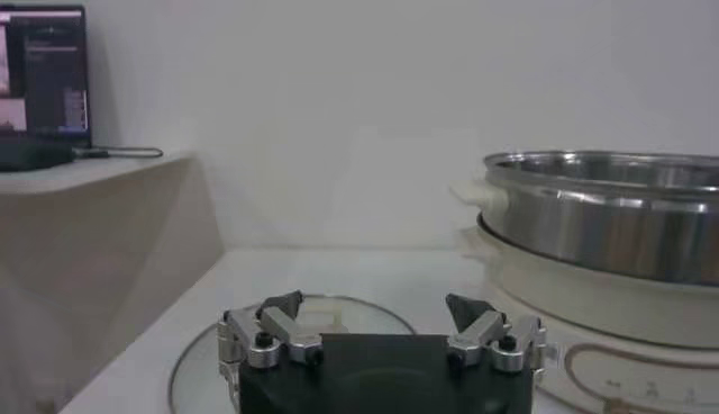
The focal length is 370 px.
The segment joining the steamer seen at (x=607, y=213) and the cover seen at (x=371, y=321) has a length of 12.4 in.
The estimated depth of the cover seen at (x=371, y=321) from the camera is 19.8 in.
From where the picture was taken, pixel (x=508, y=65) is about 25.9 in away.
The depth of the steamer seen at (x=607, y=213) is 11.5 in.
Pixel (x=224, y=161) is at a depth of 29.4 in.
